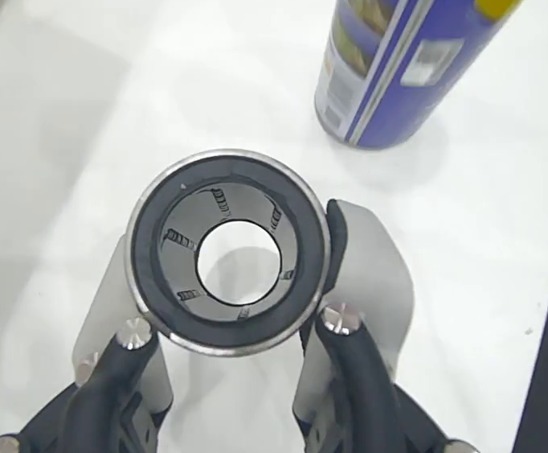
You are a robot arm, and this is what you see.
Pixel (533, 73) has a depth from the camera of 23 cm.
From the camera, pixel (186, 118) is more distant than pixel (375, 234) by 13 cm.
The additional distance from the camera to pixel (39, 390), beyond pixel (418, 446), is 12 cm.
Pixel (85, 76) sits 24 cm from the camera.
